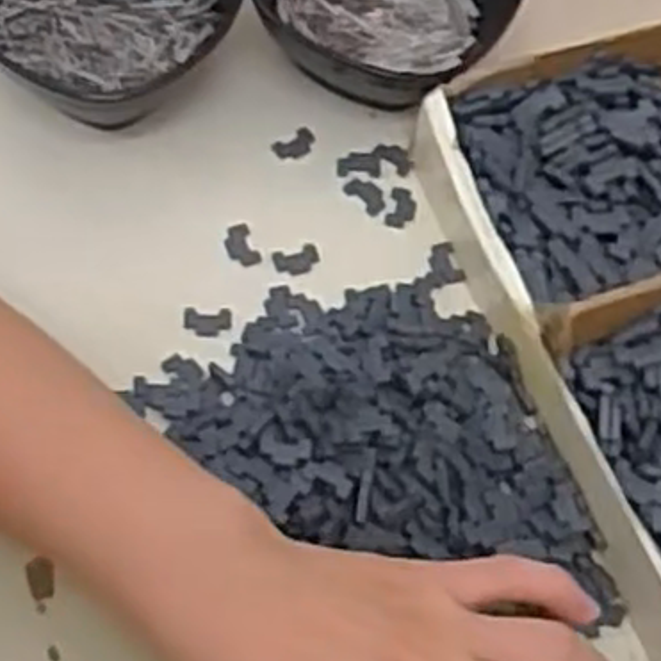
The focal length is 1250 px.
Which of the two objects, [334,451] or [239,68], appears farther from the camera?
[239,68]

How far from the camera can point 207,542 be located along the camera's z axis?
36.4 cm

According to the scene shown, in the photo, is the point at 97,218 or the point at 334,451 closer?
the point at 334,451

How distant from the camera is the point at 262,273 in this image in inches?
19.39

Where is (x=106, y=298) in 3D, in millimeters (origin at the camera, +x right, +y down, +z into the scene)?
(-88, -13, 487)

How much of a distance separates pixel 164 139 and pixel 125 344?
0.319 feet

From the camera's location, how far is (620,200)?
503 millimetres

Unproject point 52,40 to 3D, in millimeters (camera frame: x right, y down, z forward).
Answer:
(-113, -118, 504)

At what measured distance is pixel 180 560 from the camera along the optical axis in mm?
361

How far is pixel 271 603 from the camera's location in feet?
1.191

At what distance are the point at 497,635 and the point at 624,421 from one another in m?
0.102

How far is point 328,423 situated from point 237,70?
0.576 ft

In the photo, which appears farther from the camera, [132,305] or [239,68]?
[239,68]

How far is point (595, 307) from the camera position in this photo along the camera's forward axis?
1.422 ft

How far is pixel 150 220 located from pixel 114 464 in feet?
0.523

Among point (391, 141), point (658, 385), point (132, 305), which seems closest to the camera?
point (658, 385)

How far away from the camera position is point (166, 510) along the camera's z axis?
0.365m

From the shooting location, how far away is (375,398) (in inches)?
17.88

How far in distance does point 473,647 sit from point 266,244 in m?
0.192

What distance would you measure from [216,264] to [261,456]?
0.088 metres

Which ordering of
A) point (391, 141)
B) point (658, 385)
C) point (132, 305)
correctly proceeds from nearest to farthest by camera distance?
point (658, 385)
point (132, 305)
point (391, 141)

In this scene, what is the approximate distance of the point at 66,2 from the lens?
1.692 feet

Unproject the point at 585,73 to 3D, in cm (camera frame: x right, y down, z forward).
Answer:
(10.3, -10.4, 51.4)
